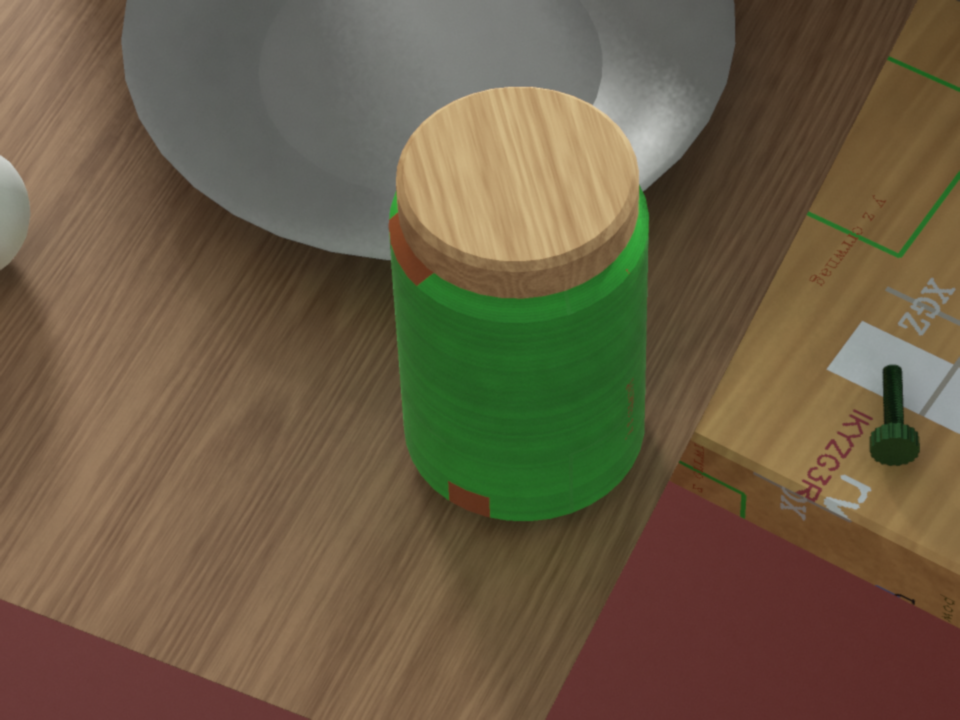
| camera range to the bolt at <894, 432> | 96 centimetres |
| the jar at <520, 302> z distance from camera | 88 centimetres |
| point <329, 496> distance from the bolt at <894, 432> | 16 centimetres |
